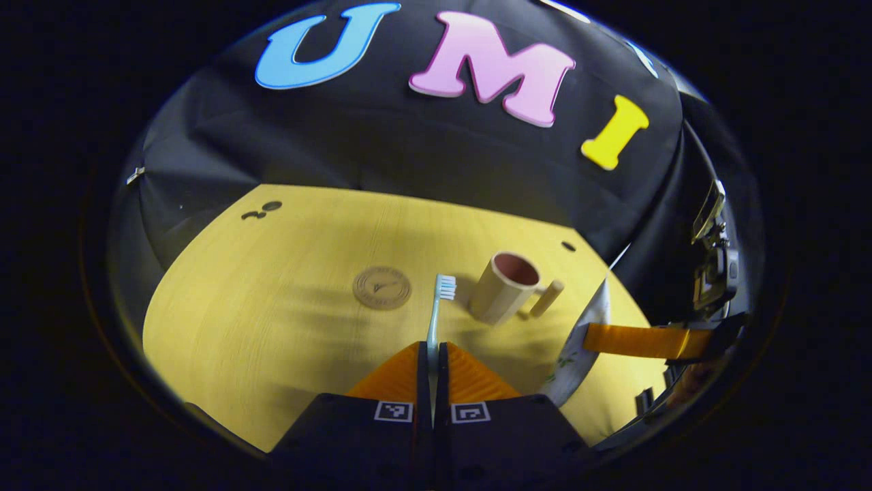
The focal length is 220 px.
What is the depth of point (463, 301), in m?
0.35
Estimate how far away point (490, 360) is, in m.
0.27
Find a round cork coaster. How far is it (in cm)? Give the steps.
Location: (381, 287)
Endpoints: (352, 288), (411, 288)
Size in pixels = 411 - 352 = 59 px
Real size ~ 9.5 cm
Depth = focal length * real size / size in pixels = 220 * 9.5 / 59 = 35.4 cm
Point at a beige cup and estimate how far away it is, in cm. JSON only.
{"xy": [504, 288], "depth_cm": 25.4}
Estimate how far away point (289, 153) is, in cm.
44.0
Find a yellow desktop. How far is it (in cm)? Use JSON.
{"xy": [272, 320], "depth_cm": 22.7}
